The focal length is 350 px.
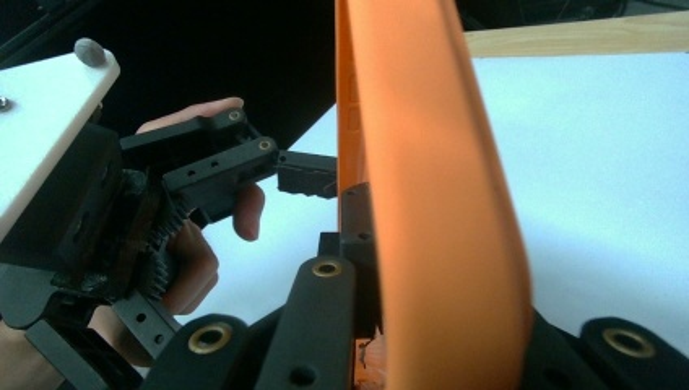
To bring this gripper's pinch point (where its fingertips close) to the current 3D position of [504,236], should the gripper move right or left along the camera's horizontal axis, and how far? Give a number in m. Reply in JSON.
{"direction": "right", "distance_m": 0.018}

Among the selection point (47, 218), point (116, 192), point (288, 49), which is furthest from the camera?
point (288, 49)

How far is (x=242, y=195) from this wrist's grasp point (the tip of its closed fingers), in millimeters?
80

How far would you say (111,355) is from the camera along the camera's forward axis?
0.12m

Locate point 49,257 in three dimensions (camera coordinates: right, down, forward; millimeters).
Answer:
(-94, 20, 112)

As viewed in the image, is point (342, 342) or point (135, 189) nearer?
point (342, 342)

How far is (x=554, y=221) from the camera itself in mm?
253

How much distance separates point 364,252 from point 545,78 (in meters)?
0.36

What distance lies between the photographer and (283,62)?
1134 millimetres

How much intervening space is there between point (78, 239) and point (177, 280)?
0.06 meters

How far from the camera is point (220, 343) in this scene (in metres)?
0.06

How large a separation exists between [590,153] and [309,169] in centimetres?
24.1

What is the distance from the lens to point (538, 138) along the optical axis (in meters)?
0.31

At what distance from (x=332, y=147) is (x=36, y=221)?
0.39 m

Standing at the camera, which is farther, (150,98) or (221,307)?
(150,98)

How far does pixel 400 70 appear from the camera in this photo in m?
0.07

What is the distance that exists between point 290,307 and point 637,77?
37.1 cm

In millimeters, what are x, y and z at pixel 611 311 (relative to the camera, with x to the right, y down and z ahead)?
(153, 67, 200)

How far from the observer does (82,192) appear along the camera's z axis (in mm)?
117

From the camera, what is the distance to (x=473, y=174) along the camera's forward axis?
0.206ft

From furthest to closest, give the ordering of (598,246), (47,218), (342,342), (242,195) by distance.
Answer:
(598,246) > (242,195) > (47,218) > (342,342)

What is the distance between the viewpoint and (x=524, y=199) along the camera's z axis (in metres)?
0.28

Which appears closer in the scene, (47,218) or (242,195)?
(47,218)

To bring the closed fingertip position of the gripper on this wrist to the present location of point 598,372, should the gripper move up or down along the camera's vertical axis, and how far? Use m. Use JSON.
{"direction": "down", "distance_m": 0.024}

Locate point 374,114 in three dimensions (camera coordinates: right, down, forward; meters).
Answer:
(0.006, -0.015, 0.068)

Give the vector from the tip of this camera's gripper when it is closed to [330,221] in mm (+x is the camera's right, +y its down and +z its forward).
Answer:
(-23, 23, 268)

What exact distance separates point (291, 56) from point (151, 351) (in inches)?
45.21
